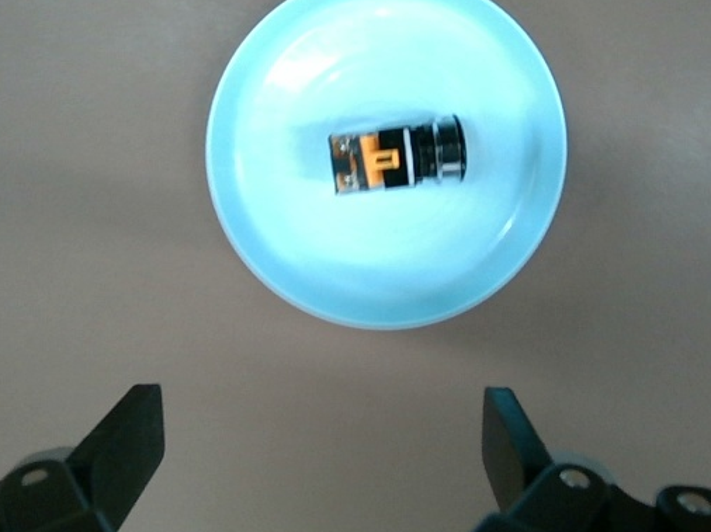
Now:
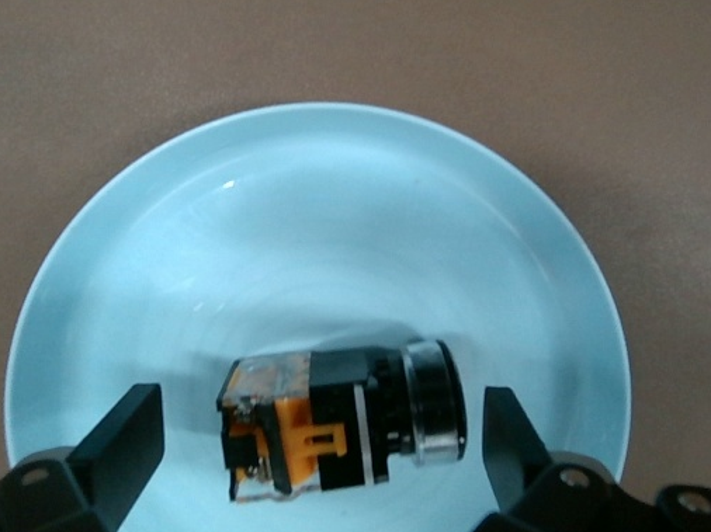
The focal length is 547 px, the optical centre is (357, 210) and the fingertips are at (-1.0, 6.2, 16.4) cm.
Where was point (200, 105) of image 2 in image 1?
out of view
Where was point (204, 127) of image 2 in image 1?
out of view
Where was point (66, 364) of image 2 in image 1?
[239, 127]
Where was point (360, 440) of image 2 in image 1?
[406, 159]
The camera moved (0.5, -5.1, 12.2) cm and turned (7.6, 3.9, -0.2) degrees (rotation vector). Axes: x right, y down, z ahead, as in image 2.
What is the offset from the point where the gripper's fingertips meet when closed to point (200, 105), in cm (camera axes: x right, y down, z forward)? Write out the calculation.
In image 1: out of view, so can't triangulate
Depth by eye: about 17.3 cm
Right of the camera = (x - centre x) * depth / focal length = (200 - 357) * 17.3 / 547 = -5.0 cm
Down from the camera = (y - centre y) * depth / focal length = (105 - 210) * 17.3 / 547 = -3.3 cm
Offset = (right, down, depth) - fingertips = (-5.0, -3.3, 17.3) - (-1.0, 6.2, 16.4) = (-4.0, -9.5, 0.9) cm
Between the fingers? no
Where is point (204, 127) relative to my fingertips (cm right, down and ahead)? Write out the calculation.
In image 1: out of view, so can't triangulate
Depth by eye: about 16.0 cm
Right of the camera = (x - centre x) * depth / focal length = (204 - 357) * 16.0 / 547 = -4.5 cm
Down from the camera = (y - centre y) * depth / focal length = (127 - 210) * 16.0 / 547 = -2.4 cm
Offset = (right, down, depth) - fingertips = (-4.5, -2.4, 16.0) - (-1.0, 6.2, 16.4) = (-3.5, -8.6, -0.4) cm
Between the fingers? no
